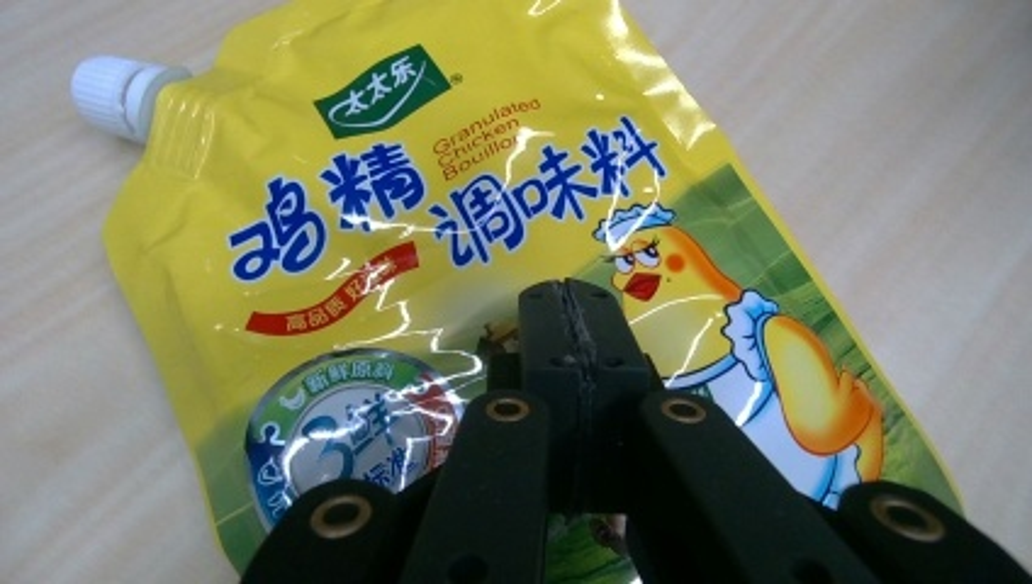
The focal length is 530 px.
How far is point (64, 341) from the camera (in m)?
0.129
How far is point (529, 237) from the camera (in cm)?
11.6
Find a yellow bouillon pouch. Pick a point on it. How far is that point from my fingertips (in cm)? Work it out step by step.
Where the fingertips would meet: at (561, 327), depth ≈ 11.4 cm
Yellow bouillon pouch: at (488, 266), depth ≈ 11.3 cm
Forward = object depth − fingertip depth = 11.3 − 11.4 = -0.1 cm
Right of the fingertips ≈ -1.6 cm
Down from the fingertips ≈ -1.3 cm
Straight-line distance = √(forward² + right² + down²) = √((-0.1)² + (-1.6)² + (-1.3)²) = 2.1 cm
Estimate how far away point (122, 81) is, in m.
0.126
